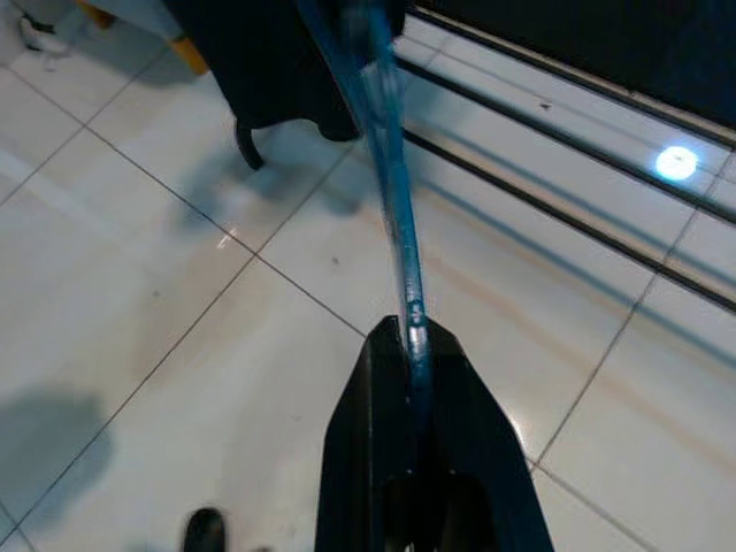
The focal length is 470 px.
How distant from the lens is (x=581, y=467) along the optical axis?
62.6cm

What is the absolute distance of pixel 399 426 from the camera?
0.071 metres

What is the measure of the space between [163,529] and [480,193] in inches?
28.39

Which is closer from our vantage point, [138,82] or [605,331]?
[605,331]

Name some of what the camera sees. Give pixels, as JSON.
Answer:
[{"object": "blue hanger", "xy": [384, 171]}]

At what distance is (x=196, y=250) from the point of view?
844 millimetres

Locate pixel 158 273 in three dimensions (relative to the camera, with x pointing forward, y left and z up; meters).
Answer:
(0.836, 0.375, -0.005)

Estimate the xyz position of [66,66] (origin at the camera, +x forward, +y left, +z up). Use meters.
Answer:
(1.059, 0.683, 0.464)

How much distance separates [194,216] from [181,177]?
0.314 ft

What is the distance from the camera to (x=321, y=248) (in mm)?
814

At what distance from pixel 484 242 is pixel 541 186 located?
139 millimetres

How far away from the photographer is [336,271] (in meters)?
0.795

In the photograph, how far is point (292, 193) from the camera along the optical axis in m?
0.860

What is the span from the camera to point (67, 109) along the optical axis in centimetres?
101.2

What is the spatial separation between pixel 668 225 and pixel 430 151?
406mm

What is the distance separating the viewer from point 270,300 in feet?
2.602

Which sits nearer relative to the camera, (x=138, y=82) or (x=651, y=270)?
(x=651, y=270)
